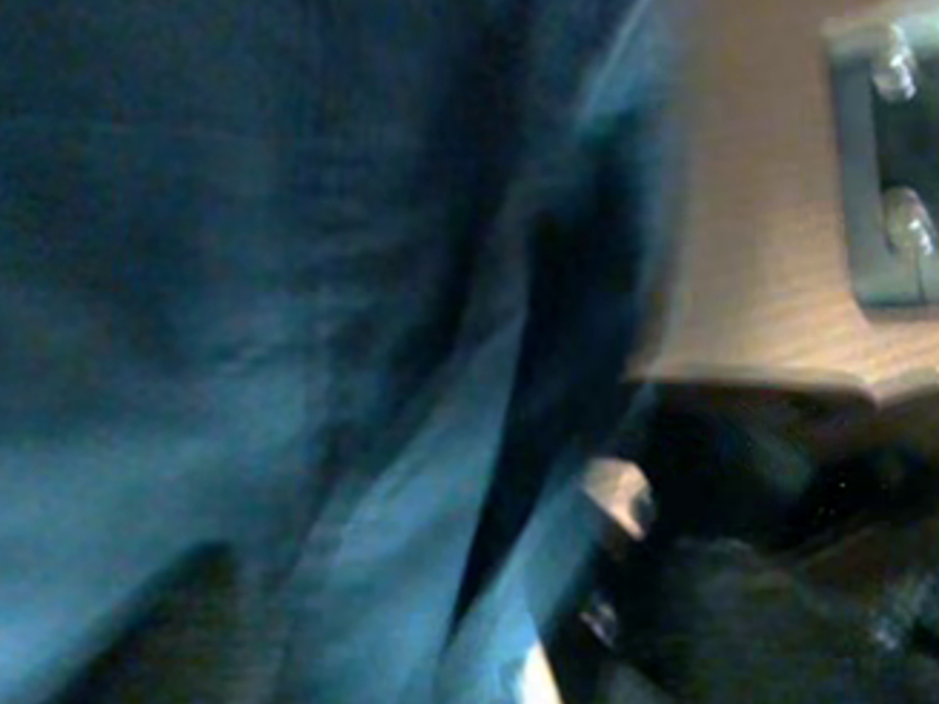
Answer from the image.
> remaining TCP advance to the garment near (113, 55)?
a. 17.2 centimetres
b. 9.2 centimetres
b.
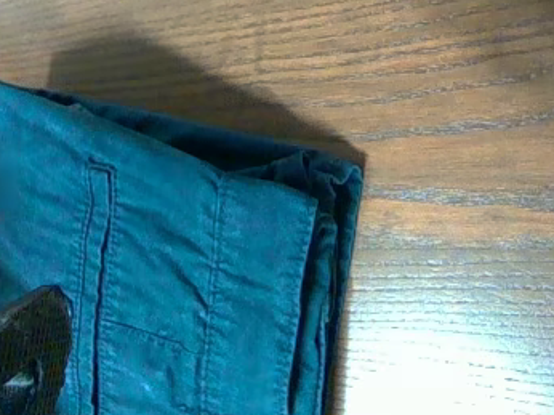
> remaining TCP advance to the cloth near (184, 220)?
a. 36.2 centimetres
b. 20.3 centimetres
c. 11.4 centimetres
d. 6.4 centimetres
c.
